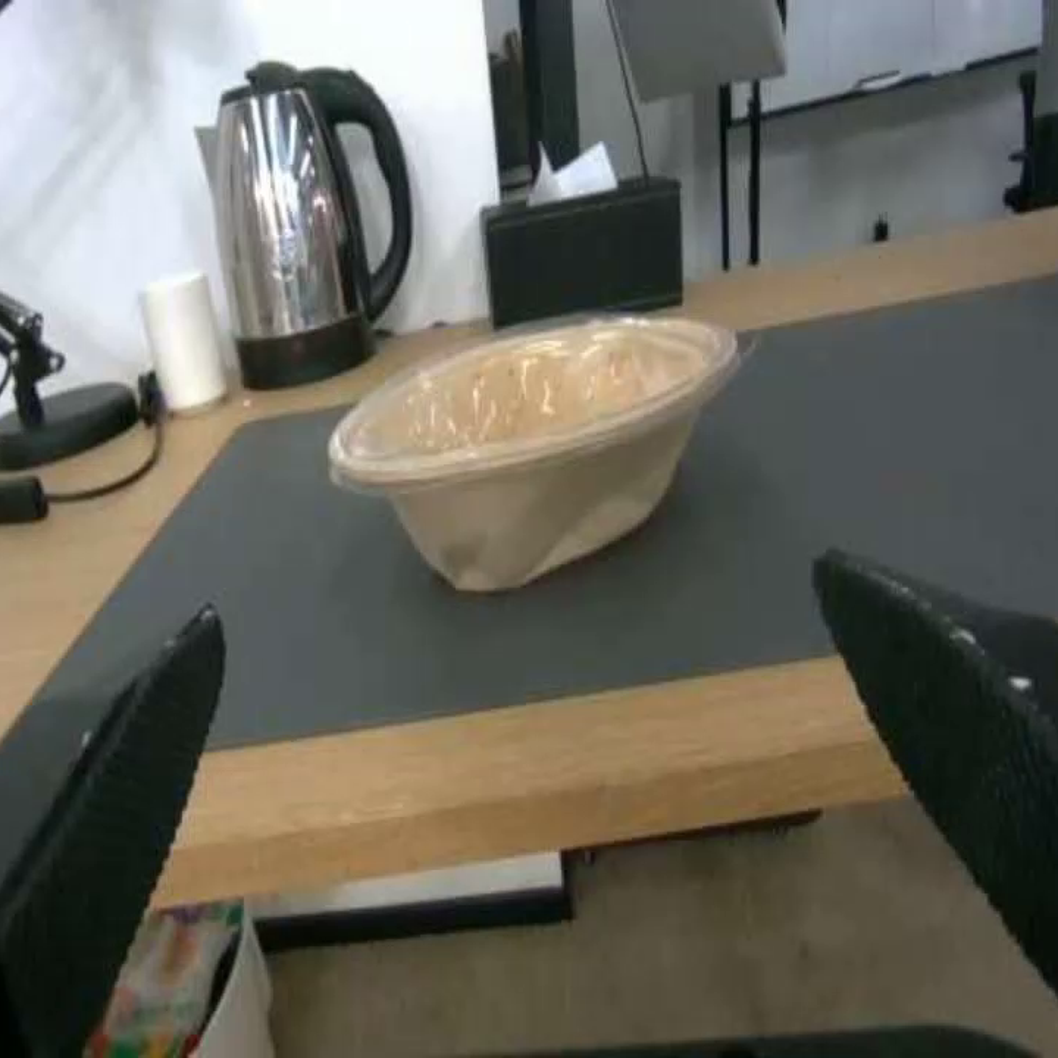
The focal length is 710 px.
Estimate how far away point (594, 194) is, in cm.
72.0
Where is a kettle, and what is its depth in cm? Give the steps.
Pixel: (306, 299)
Edges: (218, 234), (411, 201)
Span in pixels = √((411 − 218)² + (234 − 201)²) = 196 px
Real span ≈ 19.8 cm
Depth = focal length × real span / span in pixels = 710 × 19.8 / 196 = 71.7 cm
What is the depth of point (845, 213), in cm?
276.7
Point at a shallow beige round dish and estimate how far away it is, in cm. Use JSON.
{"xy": [526, 450], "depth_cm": 27.9}
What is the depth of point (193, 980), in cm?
82.1
